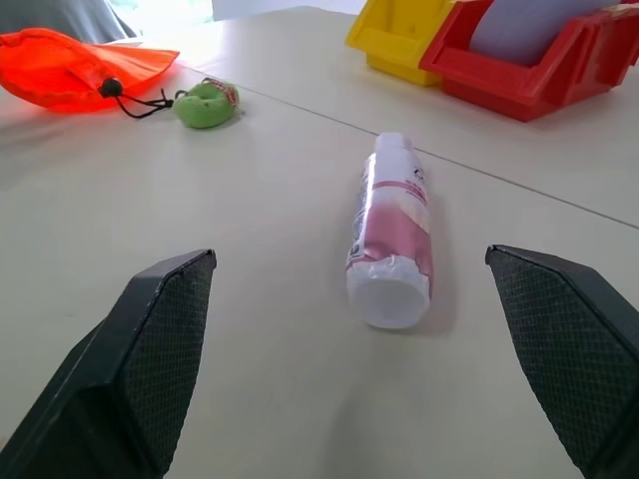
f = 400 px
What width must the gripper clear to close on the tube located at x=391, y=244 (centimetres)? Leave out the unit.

3.6

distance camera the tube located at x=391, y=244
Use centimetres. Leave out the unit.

16.5

